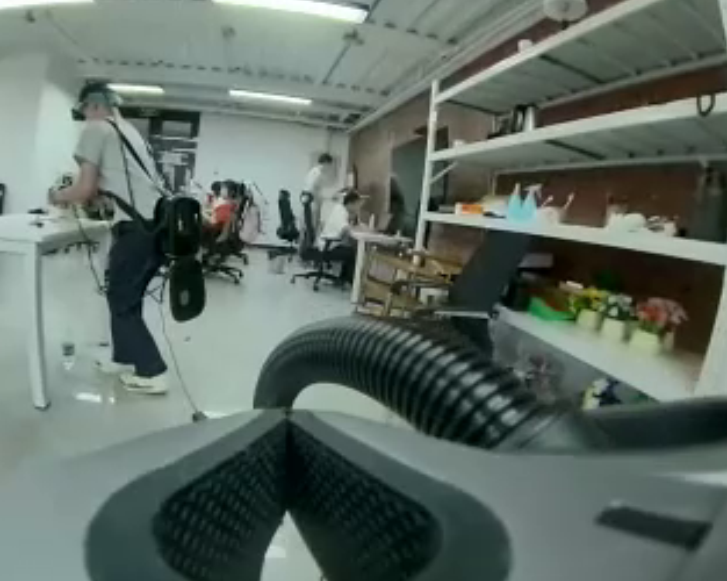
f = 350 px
Input: depth from camera for pixel (x=546, y=187)
[A] 4.28 m [B] 2.24 m
Output: B
Input: Find the distance between pixel (x=546, y=187) and pixel (x=502, y=238).
[A] 2.77 m [B] 1.24 m [C] 1.85 m [D] 0.83 m
Output: D
Input: Say which is more distant from the camera: pixel (x=344, y=284) or pixel (x=110, y=384).
[A] pixel (x=344, y=284) [B] pixel (x=110, y=384)
Output: A
Input: I need to know if pixel (x=163, y=252) is closer than 3 m to the camera.
[A] No [B] Yes
Output: B
Input: So how far away from us is pixel (x=456, y=231) in this picture?
[A] 3.17 m [B] 2.13 m [C] 1.43 m
Output: A
Input: Looking at this photo, what's the depth of pixel (x=182, y=352)?
[A] 1.23 m [B] 2.00 m [C] 3.25 m
Output: B
